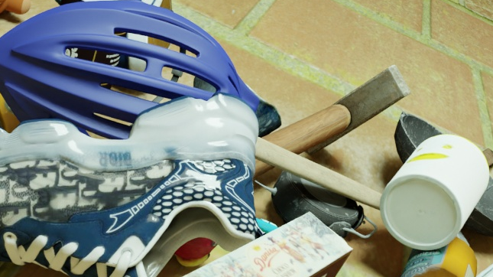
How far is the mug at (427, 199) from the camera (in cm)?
69.4
